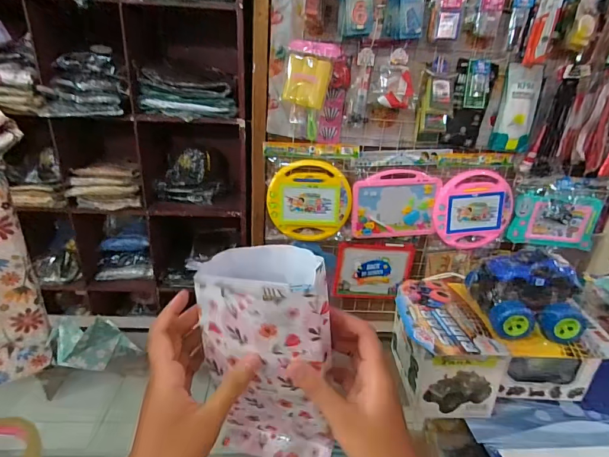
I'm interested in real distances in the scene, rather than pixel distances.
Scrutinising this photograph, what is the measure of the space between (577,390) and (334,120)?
903 mm

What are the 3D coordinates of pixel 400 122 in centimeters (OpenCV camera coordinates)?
(29.8, -32.9, 113.3)

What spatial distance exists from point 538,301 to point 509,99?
0.913 meters

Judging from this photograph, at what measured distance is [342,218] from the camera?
123.9cm

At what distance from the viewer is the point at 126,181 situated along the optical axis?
1229mm

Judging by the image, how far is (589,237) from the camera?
49.84 inches

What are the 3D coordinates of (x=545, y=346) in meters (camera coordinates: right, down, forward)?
(0.238, 0.117, 0.359)

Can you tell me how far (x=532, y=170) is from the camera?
1156 mm

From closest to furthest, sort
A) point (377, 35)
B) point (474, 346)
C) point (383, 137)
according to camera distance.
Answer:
point (474, 346)
point (377, 35)
point (383, 137)

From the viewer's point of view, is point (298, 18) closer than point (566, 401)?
No

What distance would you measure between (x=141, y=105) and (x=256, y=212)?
488 millimetres

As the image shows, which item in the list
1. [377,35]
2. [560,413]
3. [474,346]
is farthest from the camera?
[377,35]

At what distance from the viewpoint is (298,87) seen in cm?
101.9

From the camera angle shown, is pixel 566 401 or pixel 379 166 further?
pixel 379 166

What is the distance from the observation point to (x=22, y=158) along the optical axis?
4.460ft

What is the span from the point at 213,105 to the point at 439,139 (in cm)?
71.3

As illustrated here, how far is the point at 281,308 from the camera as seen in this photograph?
0.253m

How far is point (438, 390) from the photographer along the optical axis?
0.380 m

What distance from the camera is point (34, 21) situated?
103.8cm

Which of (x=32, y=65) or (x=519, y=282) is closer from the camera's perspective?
(x=519, y=282)

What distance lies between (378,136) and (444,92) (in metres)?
0.223

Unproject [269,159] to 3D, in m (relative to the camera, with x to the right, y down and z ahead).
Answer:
(-0.113, -0.225, 1.186)

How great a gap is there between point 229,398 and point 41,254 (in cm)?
160.4
